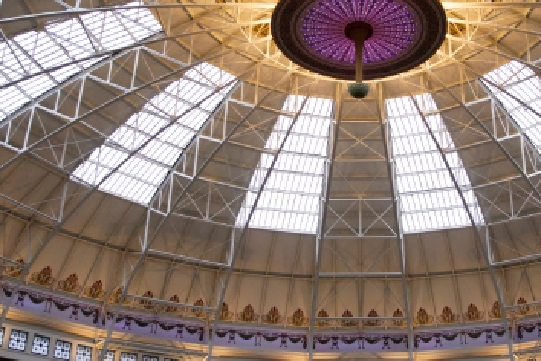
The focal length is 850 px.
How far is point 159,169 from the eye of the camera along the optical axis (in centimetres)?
5060

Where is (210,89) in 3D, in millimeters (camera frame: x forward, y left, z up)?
(46176, 3188, 4888)

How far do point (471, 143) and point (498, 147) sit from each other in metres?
2.57

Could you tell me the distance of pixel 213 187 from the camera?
52.0 meters

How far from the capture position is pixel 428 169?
50.9m

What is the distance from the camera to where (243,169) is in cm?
5179

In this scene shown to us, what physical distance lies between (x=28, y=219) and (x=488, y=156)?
2668 centimetres

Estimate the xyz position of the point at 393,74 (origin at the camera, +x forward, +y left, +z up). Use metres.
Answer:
(36.97, -5.39, 4.66)

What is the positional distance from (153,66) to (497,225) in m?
23.5

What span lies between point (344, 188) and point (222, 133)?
29.5 feet

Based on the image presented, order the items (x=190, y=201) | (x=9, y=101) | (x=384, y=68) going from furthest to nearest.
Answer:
(x=190, y=201) > (x=9, y=101) > (x=384, y=68)

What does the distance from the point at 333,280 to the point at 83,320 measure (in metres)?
15.9

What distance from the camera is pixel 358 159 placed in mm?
49039

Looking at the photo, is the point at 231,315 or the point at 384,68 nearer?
the point at 384,68

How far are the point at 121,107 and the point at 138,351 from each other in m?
15.8

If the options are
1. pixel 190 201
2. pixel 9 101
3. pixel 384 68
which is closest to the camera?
pixel 384 68

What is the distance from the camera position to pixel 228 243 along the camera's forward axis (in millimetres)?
55081

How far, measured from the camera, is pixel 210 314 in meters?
55.2

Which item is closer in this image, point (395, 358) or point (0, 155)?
point (0, 155)

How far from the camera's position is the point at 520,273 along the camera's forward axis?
53589 millimetres

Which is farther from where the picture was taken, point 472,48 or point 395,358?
point 395,358

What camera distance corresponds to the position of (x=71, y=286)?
171ft

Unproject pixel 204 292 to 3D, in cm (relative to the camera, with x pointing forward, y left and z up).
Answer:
(5573, 418, -717)
